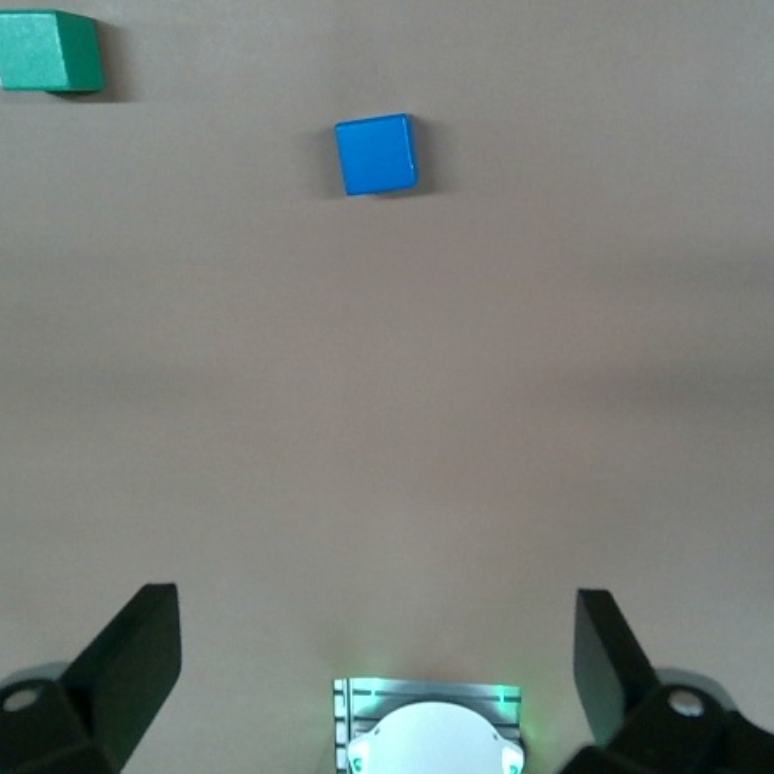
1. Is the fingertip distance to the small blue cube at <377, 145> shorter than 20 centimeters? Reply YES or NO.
NO
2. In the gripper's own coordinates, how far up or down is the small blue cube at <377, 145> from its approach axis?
up: 17.0 centimeters
